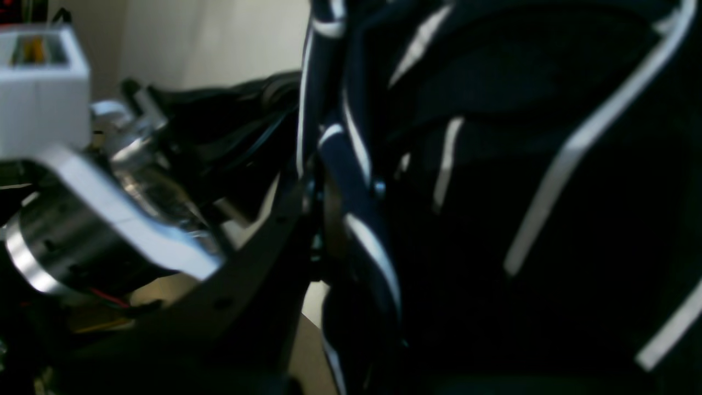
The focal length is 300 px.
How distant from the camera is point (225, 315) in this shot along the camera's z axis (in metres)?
0.053

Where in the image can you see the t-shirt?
(548, 219)

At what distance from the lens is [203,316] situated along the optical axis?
5.3 centimetres

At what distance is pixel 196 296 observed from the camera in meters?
0.058

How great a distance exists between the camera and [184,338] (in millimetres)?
49

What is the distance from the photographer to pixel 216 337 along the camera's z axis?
0.159 feet

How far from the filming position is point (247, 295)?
2.29 inches

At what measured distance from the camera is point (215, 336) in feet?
0.160
